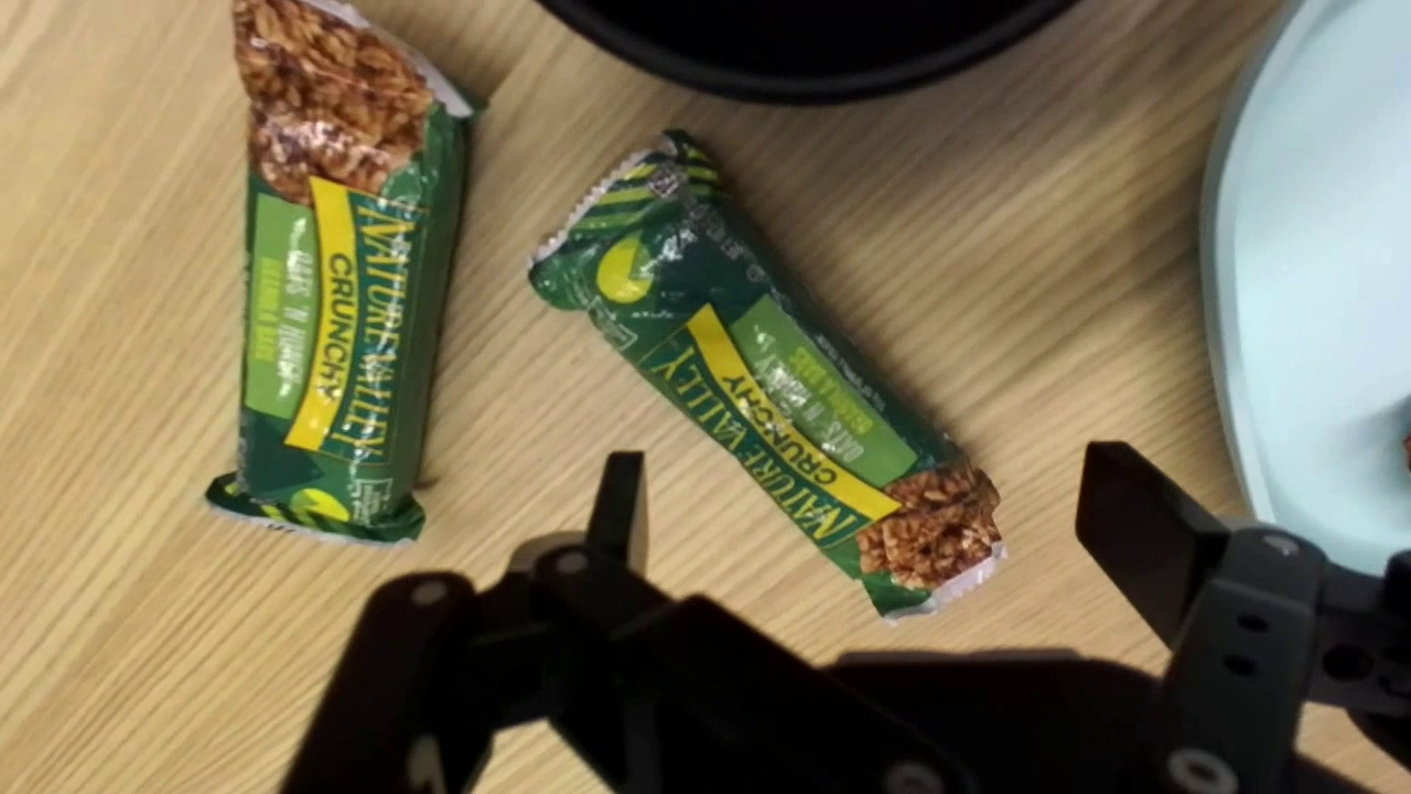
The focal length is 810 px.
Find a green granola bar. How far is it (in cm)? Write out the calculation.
Location: (762, 387)
Edge pixels: (590, 190), (970, 588)
Apparent size = √((970 − 590)² + (588 − 190)²) = 550 px
Real size ≈ 13.3 cm
Distance from the camera = focal length × real size ÷ apparent size = 810 × 13.3 ÷ 550 = 19.6 cm
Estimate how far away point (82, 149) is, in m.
0.197
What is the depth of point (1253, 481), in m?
0.199
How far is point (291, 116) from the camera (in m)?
0.170
